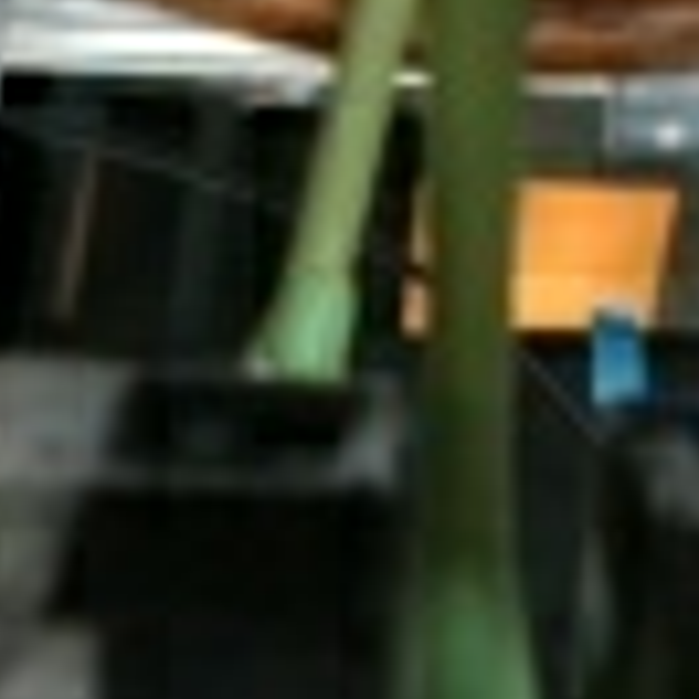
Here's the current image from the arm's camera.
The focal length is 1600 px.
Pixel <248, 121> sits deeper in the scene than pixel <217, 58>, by 1.5 metres.
